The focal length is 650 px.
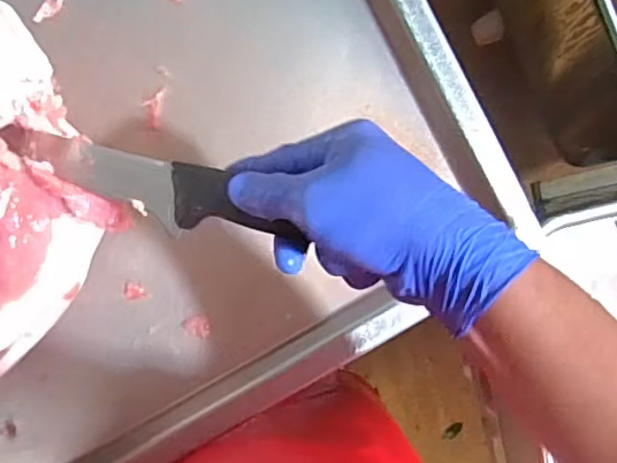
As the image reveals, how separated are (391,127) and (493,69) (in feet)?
2.450

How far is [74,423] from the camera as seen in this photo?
0.575m

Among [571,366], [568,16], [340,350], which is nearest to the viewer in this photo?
[571,366]

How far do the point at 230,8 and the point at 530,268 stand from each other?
404 millimetres

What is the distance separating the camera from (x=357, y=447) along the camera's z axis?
0.619m

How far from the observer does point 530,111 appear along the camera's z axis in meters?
1.126

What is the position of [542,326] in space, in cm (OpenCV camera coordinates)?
(10.5, 4.3, 28.0)

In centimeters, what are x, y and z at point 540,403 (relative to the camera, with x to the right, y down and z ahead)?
(10.8, 8.0, 29.0)

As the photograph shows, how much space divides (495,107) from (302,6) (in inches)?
29.79

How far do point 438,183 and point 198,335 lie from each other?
1.054 feet

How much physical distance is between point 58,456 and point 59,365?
0.265 ft

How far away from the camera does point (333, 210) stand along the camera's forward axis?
0.314 metres

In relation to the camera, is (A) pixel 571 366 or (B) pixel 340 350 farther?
(B) pixel 340 350

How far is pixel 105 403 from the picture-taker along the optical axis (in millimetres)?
575

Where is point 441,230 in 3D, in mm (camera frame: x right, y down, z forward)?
(63, 0, 295)

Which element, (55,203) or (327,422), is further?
(327,422)

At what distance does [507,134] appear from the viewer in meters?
1.201

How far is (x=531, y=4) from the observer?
1017 millimetres

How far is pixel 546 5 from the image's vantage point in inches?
38.41

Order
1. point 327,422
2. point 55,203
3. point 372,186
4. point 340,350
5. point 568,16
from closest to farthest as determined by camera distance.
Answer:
point 372,186 → point 55,203 → point 340,350 → point 327,422 → point 568,16

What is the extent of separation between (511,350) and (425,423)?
1.222 m

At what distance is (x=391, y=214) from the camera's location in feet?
0.994

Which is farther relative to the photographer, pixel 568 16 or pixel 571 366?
pixel 568 16
